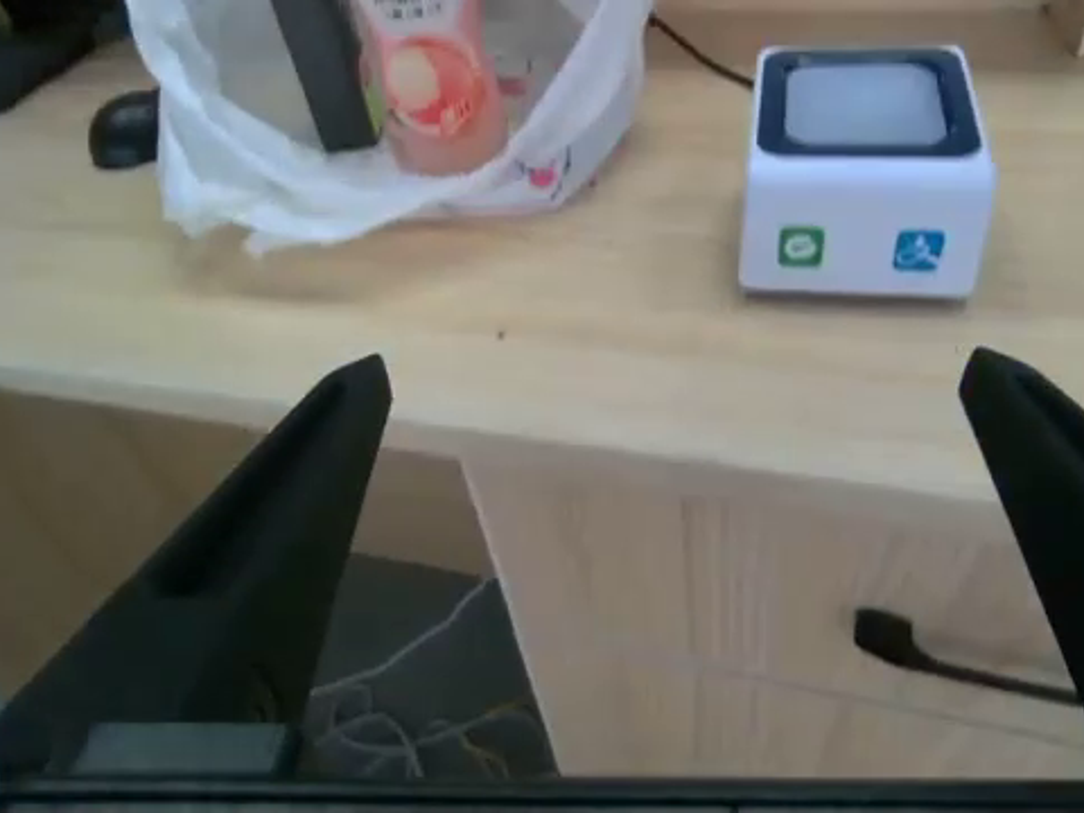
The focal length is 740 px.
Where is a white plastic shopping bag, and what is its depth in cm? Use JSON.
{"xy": [251, 172], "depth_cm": 35.6}
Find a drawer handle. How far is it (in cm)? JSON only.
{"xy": [884, 631], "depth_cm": 28.3}
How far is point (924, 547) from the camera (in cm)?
25.2
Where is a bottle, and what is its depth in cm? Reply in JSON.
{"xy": [446, 125], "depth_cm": 37.5}
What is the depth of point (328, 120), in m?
0.453
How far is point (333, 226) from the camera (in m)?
0.327
